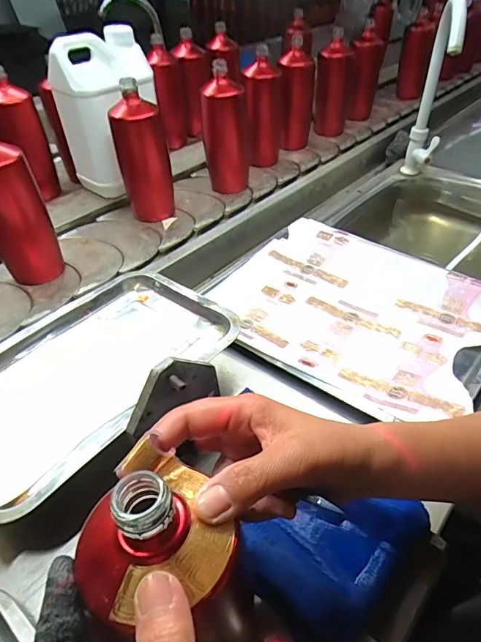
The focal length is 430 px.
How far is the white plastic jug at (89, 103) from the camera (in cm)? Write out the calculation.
Opposite edges: (78, 32), (124, 196)
Actual span: about 29.3 cm
Apparent span = sqrt((124 - 78)^2 + (196 - 32)^2) = 170 px
Depth = focal length * actual span / apparent span = 430 * 29.3 / 170 = 74.1 cm
